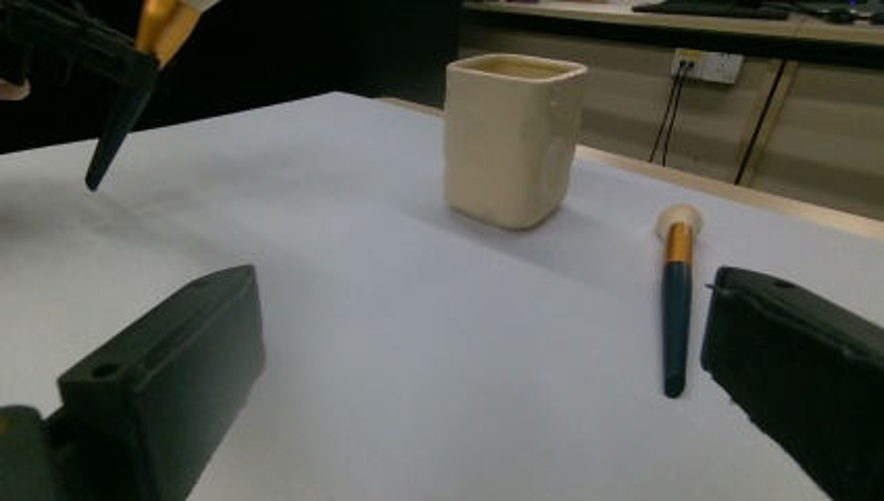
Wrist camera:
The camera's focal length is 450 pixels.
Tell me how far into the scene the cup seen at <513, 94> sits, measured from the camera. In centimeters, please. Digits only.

28.0

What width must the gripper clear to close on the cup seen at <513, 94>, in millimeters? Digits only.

95

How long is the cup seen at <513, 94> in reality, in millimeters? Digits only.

135

